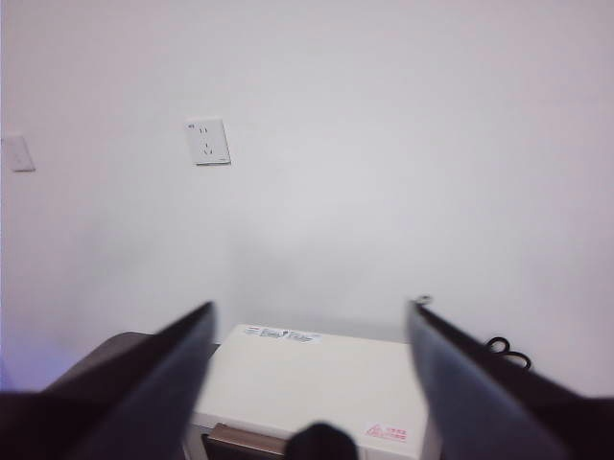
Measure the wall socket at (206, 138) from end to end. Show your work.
Real size: about 9.0 cm
Edges: (203, 120), (212, 164)
Size in the image = sqrt((212 - 203)^2 + (164 - 120)^2) = 45 px
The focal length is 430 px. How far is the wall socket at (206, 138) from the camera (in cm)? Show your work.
Depth = focal length * real size / size in the image = 430 * 9.0 / 45 = 86.0 cm
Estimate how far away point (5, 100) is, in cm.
103.0
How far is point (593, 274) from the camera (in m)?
0.718
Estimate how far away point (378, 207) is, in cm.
80.9
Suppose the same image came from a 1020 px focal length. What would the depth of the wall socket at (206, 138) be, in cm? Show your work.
Depth = focal length * real size / size in the image = 1020 * 9.0 / 45 = 204.0 cm
